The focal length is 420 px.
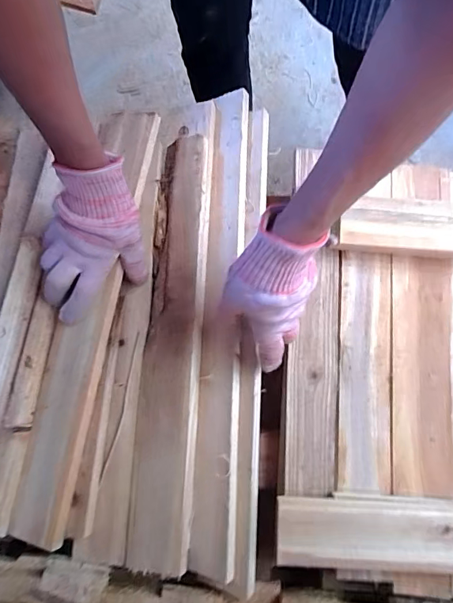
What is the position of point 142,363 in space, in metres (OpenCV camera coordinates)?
(-0.096, 0.072, 0.485)

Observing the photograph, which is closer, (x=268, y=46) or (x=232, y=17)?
(x=232, y=17)

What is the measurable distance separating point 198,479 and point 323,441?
0.15 meters

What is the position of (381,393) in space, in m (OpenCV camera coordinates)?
(0.181, 0.108, 0.493)

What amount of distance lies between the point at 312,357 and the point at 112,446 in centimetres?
24.8

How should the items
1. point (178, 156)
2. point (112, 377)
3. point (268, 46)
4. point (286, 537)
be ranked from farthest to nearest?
point (268, 46) > point (178, 156) > point (112, 377) > point (286, 537)

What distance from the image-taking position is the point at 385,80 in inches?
10.80

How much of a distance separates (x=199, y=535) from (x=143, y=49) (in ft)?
3.34

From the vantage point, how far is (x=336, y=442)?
480 millimetres

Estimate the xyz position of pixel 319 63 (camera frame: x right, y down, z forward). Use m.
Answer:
(0.222, -0.571, 1.011)

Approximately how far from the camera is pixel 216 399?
47.2cm

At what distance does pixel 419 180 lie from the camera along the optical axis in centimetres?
54.9

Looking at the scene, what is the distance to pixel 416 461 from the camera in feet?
1.57

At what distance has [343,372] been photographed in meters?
0.50

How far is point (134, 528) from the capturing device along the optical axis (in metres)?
0.45

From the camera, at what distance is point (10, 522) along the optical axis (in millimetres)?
437

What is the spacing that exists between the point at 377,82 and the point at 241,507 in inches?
16.23

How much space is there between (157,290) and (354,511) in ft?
1.06

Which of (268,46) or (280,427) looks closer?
(280,427)

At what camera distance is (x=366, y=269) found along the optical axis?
523 mm

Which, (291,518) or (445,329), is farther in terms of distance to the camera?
(445,329)

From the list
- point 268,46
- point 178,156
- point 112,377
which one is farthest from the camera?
point 268,46

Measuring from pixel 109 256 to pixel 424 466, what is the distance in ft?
1.39
